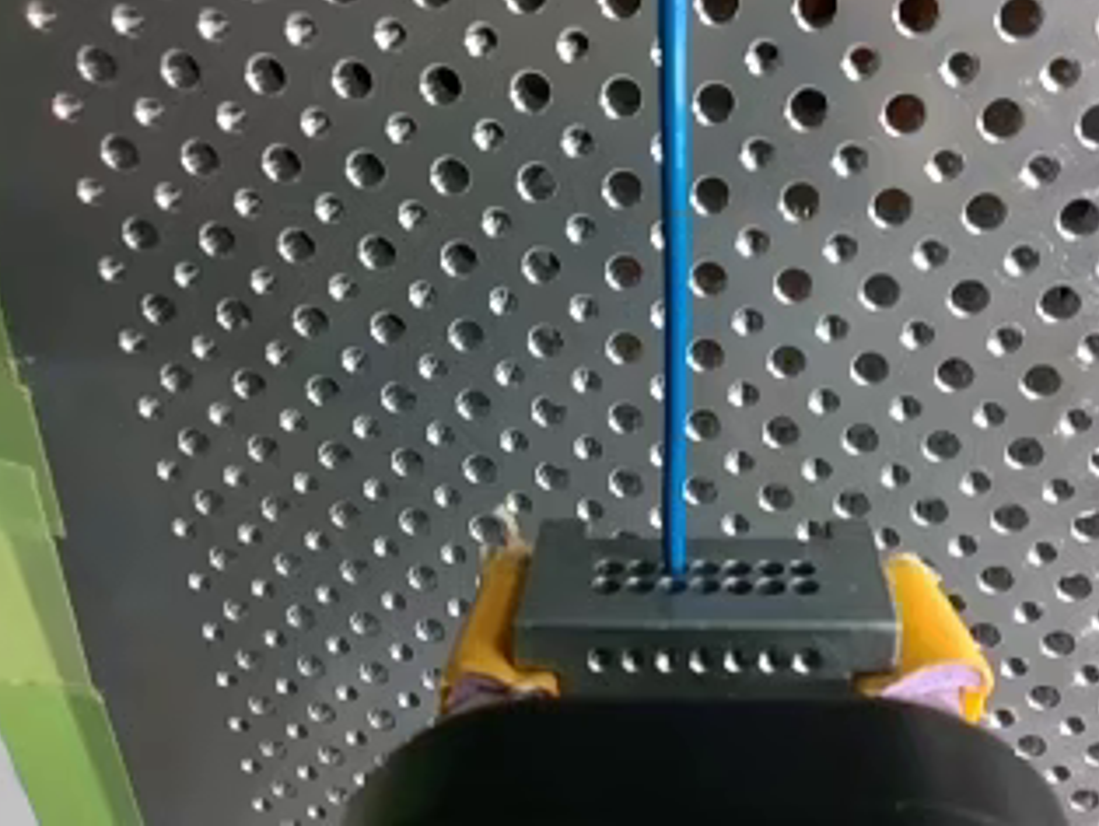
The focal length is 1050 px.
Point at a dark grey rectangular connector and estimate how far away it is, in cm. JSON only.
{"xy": [771, 624], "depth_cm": 10.9}
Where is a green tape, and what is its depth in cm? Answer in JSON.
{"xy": [1, 519], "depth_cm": 31.6}
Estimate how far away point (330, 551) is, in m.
0.307
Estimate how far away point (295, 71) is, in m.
0.234
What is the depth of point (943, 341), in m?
0.249
